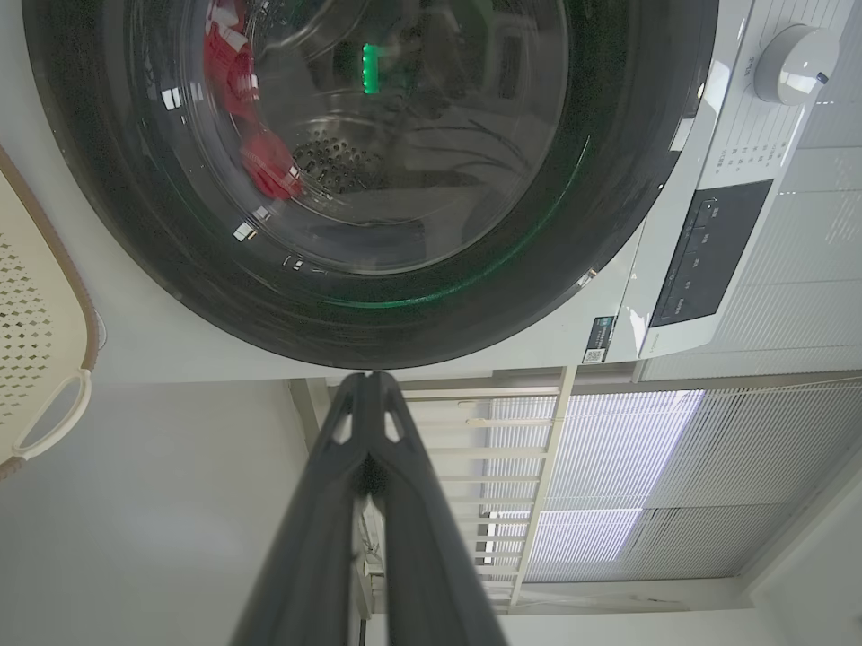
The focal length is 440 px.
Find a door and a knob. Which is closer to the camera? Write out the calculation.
Door: pixel (152, 261), depth: about 41.0 cm
Knob: pixel (794, 63), depth: about 31.8 cm
Depths: 31.8 < 41.0
Closer to the camera: knob
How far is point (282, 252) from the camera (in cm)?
47.3
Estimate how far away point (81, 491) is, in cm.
66.0
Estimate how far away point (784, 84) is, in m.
0.328
